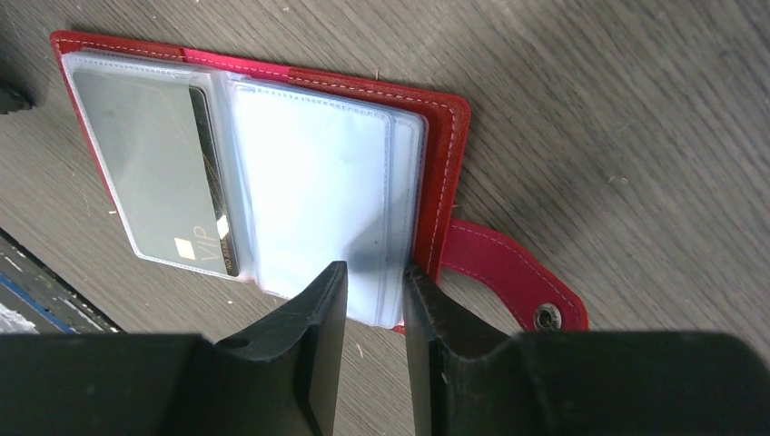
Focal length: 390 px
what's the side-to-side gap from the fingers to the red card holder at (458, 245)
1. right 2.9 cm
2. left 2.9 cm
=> 1.
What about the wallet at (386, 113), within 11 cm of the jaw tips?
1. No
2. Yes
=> 2.
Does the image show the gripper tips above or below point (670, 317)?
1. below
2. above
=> 2.
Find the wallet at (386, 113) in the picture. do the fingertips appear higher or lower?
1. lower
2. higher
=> 1.
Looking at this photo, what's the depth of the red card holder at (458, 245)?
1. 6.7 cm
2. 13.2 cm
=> 2.
